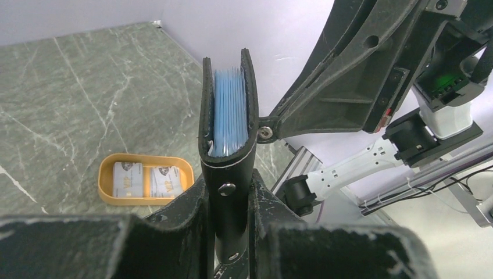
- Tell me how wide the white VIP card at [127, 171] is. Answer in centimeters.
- 5.7 centimeters
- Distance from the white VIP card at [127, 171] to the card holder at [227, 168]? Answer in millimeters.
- 514 millimeters
